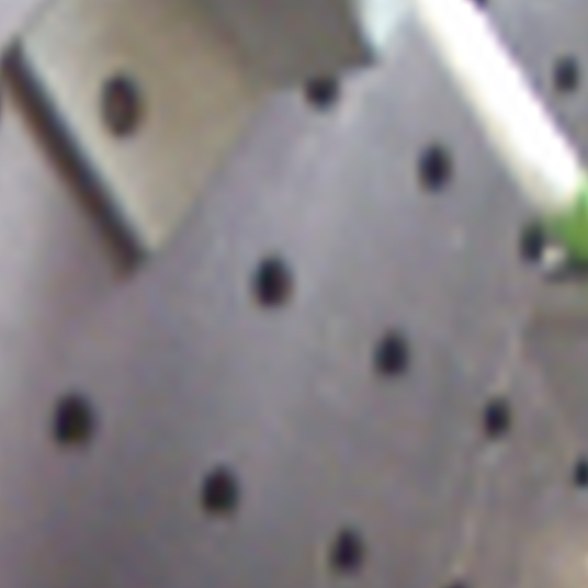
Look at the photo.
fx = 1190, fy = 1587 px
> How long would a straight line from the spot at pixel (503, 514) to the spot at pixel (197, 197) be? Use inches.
2.9 inches
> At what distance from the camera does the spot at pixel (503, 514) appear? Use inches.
8.2 inches
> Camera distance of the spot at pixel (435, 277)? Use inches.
7.8 inches
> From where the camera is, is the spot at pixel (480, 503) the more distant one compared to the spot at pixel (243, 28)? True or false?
true
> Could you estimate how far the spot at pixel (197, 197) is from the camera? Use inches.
6.8 inches
